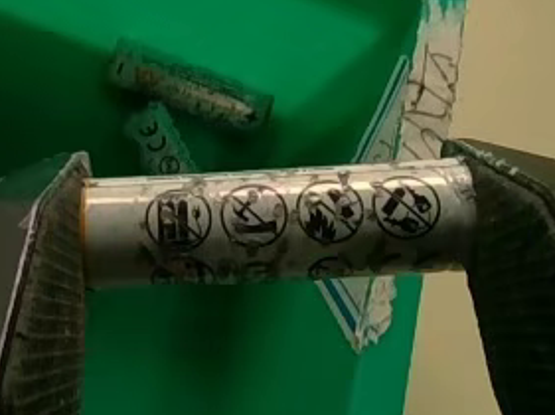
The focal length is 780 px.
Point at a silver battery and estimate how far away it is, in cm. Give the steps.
Location: (380, 216)
Endpoints: (275, 171), (281, 278)
Apparent size = sqrt((281 - 275)^2 + (278 - 171)^2) = 107 px
Real size ≈ 1.3 cm
Depth = focal length * real size / apparent size = 780 * 1.3 / 107 = 9.5 cm
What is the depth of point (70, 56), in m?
0.21
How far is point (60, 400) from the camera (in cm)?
7.5
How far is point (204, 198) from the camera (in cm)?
9.7
